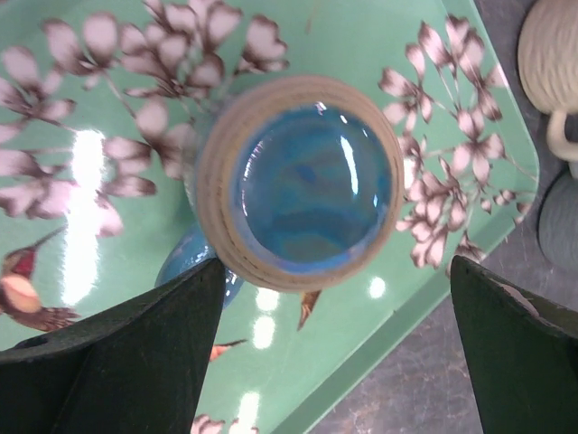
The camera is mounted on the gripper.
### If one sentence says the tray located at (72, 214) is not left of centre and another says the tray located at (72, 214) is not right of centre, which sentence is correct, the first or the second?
the second

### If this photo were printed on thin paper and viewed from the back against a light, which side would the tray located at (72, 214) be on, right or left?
right

